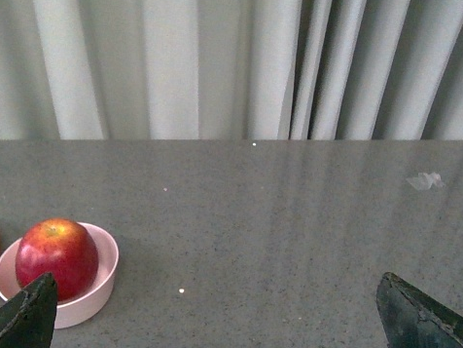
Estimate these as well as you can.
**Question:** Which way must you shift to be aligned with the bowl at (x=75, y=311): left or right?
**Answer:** Left.

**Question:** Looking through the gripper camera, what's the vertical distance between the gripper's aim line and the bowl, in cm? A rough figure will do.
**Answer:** 20 centimetres down.

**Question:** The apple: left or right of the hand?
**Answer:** Left.

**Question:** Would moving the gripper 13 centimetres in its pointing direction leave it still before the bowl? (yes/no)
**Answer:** Yes.

